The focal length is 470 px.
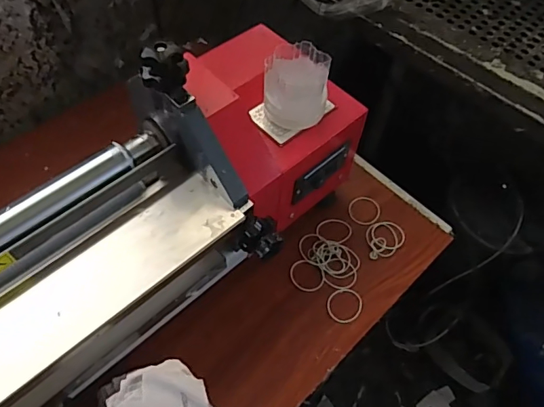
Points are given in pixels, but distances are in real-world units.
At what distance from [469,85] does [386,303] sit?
1.298 ft

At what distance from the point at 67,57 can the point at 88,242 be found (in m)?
0.523

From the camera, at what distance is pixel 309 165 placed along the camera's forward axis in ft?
1.875

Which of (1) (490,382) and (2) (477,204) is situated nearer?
(2) (477,204)

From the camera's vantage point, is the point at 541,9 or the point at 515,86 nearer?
the point at 515,86

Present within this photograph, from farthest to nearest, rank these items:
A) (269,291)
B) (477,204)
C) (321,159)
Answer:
(477,204) → (269,291) → (321,159)

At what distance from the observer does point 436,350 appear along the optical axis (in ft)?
4.281

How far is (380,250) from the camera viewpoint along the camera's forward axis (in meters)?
0.690

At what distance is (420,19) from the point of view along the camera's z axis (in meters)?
0.852

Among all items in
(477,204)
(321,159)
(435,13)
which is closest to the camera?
(321,159)

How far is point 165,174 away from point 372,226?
0.340m

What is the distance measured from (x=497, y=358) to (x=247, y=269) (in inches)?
36.62

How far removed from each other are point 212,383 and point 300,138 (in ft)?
1.043

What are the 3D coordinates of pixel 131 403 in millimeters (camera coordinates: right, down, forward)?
(-111, 158, 381)

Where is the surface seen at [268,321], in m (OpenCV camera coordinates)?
(-0.005, 0.156, 0.634)

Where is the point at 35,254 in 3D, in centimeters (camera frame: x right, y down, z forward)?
(-22.6, 4.9, 45.4)

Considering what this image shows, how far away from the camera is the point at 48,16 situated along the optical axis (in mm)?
793

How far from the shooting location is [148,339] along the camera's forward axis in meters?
0.583

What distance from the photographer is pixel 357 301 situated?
65.2cm

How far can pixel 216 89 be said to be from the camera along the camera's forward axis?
19.96 inches

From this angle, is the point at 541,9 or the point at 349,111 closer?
the point at 349,111

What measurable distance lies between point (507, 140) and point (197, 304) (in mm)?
861

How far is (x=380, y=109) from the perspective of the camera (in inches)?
55.72
